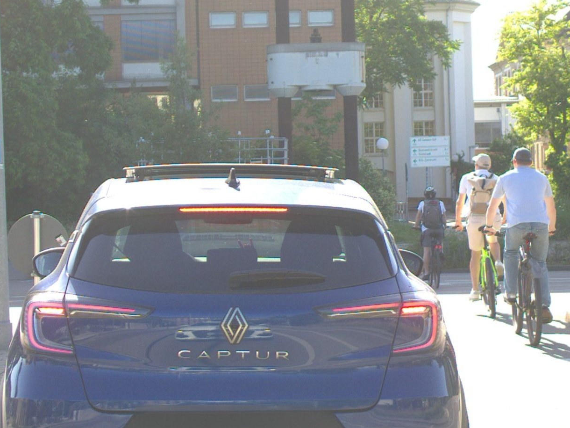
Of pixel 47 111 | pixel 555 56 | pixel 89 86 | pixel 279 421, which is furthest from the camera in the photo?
pixel 555 56

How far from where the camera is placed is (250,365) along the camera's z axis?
5.51 meters

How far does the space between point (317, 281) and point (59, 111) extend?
4802cm

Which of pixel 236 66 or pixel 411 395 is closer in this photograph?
pixel 411 395

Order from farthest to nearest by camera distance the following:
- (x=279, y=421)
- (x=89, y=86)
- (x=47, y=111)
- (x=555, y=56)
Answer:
(x=555, y=56) → (x=89, y=86) → (x=47, y=111) → (x=279, y=421)

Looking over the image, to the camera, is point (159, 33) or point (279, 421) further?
point (159, 33)

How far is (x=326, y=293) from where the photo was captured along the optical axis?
5.65 meters

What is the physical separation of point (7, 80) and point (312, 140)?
596 inches

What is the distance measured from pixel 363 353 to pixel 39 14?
50035 millimetres

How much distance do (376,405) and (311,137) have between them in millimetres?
58377

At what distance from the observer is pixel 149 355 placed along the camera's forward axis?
18.5ft

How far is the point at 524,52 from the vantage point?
78.6 metres

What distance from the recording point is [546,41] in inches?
3088

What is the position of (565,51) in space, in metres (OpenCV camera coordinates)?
(13.21, -7.58, 75.33)

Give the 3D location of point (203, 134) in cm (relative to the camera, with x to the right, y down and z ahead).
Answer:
(-209, -203, 4118)

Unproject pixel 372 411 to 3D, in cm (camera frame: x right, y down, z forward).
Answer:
(31, 69, 565)

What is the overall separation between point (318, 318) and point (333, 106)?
61507mm

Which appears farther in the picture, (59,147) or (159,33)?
(159,33)

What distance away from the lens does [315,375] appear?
5.61 m

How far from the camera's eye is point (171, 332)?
562 centimetres

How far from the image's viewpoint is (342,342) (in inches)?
223

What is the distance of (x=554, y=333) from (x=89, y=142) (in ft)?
134

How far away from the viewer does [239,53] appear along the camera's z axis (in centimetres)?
7947
